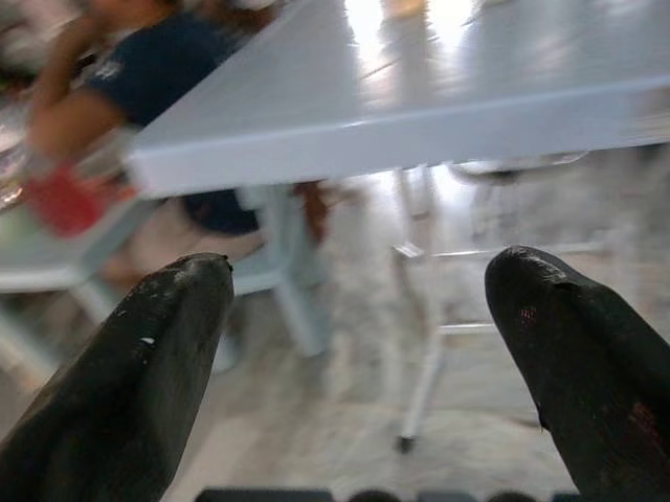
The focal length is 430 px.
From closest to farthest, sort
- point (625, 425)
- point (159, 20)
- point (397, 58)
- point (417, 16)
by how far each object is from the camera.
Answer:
point (625, 425) → point (397, 58) → point (417, 16) → point (159, 20)

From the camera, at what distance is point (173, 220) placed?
3.108 ft

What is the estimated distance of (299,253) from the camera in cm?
105.5

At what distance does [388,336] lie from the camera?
108.8cm

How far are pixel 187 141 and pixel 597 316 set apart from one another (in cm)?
32.4

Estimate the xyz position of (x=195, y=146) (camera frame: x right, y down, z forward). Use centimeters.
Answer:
(-11.1, -7.9, 33.1)

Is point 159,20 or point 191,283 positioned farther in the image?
point 159,20

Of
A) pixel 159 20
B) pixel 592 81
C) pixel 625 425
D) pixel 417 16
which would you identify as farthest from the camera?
pixel 159 20

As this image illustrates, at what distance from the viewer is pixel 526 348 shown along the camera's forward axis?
0.086 m

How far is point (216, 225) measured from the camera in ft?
3.068

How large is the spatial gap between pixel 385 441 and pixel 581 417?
0.899 metres

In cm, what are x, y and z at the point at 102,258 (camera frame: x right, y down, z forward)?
(-47.4, 2.0, 85.6)

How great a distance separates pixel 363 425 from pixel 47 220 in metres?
0.784

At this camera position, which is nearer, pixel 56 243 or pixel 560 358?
pixel 560 358

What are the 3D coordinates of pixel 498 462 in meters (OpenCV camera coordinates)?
(0.305, 0.408, 0.811)

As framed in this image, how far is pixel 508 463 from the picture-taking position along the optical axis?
80.7 cm

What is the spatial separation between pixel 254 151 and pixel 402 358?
81.4cm

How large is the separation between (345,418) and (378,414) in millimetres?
73

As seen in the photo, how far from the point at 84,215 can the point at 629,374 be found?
1.005 m

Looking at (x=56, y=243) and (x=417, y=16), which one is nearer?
(x=417, y=16)

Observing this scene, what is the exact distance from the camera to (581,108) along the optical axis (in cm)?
26.3

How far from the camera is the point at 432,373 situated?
3.095 ft

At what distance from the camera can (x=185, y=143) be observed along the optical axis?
1.094 feet
